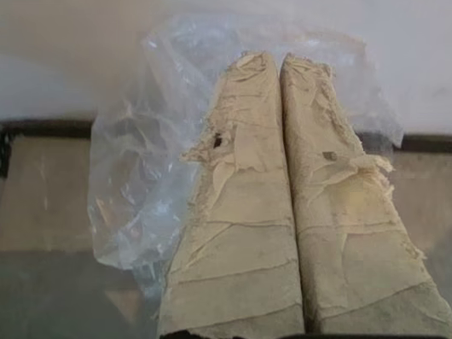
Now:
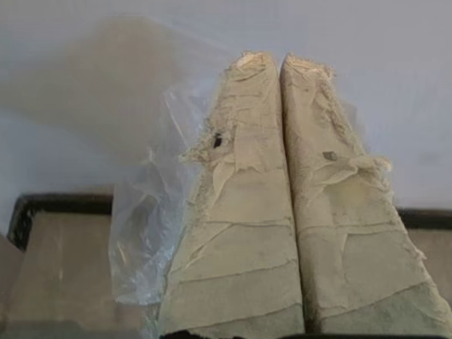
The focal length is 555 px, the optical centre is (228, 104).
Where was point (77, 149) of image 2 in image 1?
[50, 78]
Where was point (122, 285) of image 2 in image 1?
[104, 244]
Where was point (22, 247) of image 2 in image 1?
[2, 175]
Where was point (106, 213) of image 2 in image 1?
[89, 137]
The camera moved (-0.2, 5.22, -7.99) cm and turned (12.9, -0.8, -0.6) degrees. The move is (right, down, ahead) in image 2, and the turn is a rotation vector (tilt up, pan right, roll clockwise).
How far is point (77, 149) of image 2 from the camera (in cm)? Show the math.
In image 1: (50, 78)
Lens distortion: small
Corrected for the turn = (50, 78) rotated by (-12.9, 0.8, 0.6) degrees = (56, 202)
Shift in y = 202 − 149 = 53 px
Pixels from centre = 202 − 104 = 98 px
Depth = (focal length × move down − pixels from centre × move ahead) / shift = (555 × 5.22 − 98 × (-7.99)) / 53 = (2897.1 − (-783.02)) / 53 = 3680.12 / 53 = 69.4 cm
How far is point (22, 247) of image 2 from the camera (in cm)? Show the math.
In image 1: (2, 175)
Lens distortion: small
Corrected for the turn = (2, 175) rotated by (-12.9, 0.8, 0.6) degrees = (-3, 305)
Shift in y = 305 − 247 = 58 px
Pixels from centre = 305 − 104 = 201 px
Depth = (focal length × move down − pixels from centre × move ahead) / shift = (555 × 5.22 − 201 × (-7.99)) / 58 = (2897.1 − (-1605.99)) / 58 = 4503.09 / 58 = 77.6 cm
